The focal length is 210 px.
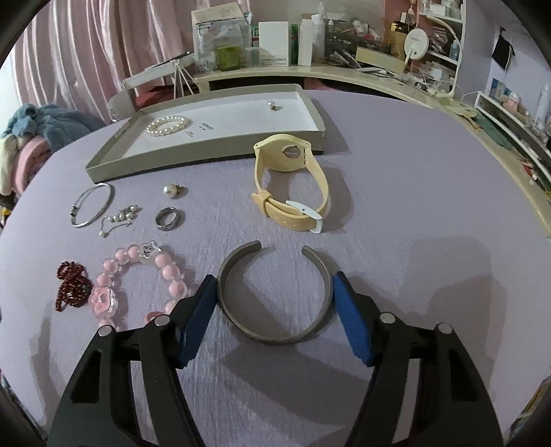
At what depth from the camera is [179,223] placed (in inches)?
6.27

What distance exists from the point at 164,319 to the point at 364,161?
219 mm

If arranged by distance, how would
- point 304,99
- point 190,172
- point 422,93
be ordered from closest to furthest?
1. point 190,172
2. point 304,99
3. point 422,93

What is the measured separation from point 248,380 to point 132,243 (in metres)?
0.137

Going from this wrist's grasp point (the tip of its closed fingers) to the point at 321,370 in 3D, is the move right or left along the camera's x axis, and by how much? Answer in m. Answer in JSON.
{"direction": "right", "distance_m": 0.024}

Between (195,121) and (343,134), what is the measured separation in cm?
21.5

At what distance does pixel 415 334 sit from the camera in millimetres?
65

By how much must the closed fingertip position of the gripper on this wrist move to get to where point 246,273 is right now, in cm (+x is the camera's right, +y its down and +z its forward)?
(-1.9, -0.5, 0.2)

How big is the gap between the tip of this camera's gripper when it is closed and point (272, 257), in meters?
0.017

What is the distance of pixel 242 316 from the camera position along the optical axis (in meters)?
0.113

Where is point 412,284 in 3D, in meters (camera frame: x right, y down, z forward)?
(0.094, 0.042, 0.120)

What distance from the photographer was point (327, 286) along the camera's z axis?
121mm

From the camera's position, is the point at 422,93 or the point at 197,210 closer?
the point at 197,210

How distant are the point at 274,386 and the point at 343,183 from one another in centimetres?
16.6

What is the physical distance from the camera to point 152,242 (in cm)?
13.8

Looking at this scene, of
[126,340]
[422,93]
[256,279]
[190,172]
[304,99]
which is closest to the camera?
[126,340]

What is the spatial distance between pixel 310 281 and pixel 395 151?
7.79 inches

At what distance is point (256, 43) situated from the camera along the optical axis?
56.5cm

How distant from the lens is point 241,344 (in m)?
0.104

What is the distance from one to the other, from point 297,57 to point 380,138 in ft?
2.150

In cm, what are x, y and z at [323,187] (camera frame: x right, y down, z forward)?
(3.5, -2.6, 14.9)

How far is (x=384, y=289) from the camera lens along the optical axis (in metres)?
0.120

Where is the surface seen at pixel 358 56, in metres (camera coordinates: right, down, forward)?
(0.351, -0.703, 0.634)

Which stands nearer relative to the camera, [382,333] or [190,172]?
[382,333]

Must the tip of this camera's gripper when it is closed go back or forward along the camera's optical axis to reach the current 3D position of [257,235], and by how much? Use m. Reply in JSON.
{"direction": "forward", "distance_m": 0.020}

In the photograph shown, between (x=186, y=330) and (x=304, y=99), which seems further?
(x=304, y=99)

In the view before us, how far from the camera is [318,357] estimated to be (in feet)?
0.321
